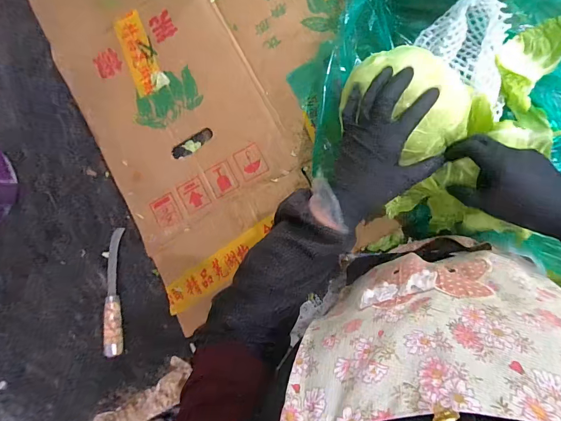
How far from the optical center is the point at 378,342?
23.3 centimetres

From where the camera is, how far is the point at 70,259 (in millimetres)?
657

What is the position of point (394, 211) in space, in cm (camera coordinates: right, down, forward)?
(15.1, 0.0, 42.5)

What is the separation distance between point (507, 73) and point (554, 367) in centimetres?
35.4

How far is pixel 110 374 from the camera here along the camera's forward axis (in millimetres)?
641

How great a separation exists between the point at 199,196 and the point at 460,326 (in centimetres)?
44.4

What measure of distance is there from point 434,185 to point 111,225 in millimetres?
540

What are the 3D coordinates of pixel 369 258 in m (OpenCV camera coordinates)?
(0.133, 0.068, 0.485)

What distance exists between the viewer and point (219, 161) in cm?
55.7

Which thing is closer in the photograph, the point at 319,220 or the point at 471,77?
the point at 319,220

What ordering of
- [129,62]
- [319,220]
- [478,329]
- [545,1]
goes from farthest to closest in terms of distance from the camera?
1. [129,62]
2. [545,1]
3. [319,220]
4. [478,329]

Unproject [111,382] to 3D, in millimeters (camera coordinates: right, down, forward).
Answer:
(-281, 288, 642)

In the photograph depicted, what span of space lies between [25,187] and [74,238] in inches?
5.38

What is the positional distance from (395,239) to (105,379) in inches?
21.58

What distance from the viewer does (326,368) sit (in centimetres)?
24.0

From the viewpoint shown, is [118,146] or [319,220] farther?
[118,146]

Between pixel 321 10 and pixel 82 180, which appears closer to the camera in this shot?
pixel 321 10

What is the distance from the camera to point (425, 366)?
20.4cm

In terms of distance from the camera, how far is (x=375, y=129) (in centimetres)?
31.8

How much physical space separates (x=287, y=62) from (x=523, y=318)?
458mm

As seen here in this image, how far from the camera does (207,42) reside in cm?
54.1

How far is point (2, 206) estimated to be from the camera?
2.264 feet

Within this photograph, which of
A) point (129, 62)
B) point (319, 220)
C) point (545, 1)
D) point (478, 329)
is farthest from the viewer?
point (129, 62)
